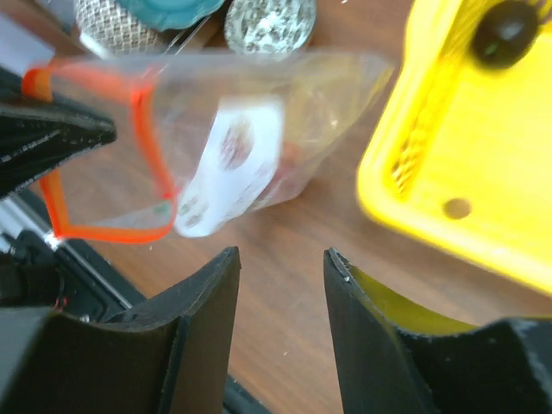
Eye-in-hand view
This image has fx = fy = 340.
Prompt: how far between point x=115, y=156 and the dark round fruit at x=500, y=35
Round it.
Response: I'd say 0.52 metres.

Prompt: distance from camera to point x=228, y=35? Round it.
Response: I'd estimate 0.42 metres.

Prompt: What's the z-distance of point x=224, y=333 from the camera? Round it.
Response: Roughly 0.11 metres.

